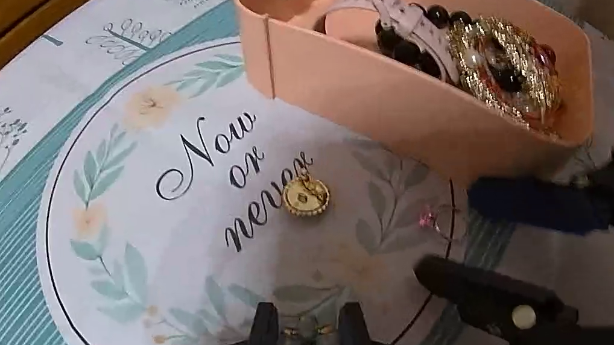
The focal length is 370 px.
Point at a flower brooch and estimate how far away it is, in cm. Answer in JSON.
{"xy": [307, 339], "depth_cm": 12.6}
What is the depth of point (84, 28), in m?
0.230
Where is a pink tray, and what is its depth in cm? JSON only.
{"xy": [400, 109], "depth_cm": 14.2}
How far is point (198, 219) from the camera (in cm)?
15.1
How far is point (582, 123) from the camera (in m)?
0.123
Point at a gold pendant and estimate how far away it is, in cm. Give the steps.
Position in the image: (305, 194)
Edge pixels: (282, 198), (329, 195)
Apparent size = sqrt((329 - 282)^2 + (198 - 195)^2) = 47 px
Real size ≈ 1.9 cm
Distance = focal length * real size / apparent size = 370 * 1.9 / 47 = 15.0 cm
